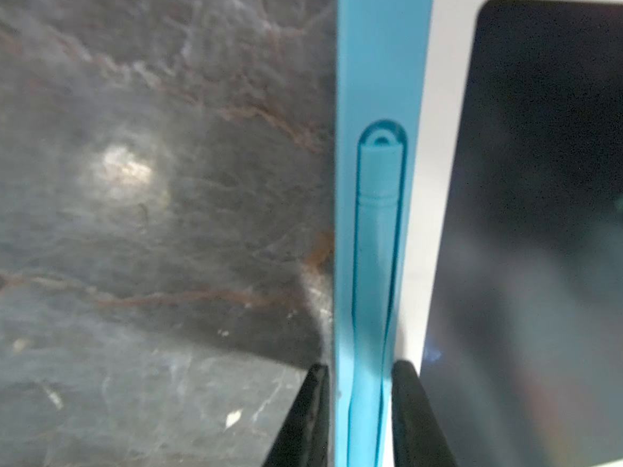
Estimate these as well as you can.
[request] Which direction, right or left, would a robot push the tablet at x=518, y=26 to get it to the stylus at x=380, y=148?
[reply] left
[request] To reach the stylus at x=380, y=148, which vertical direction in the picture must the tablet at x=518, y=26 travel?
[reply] down
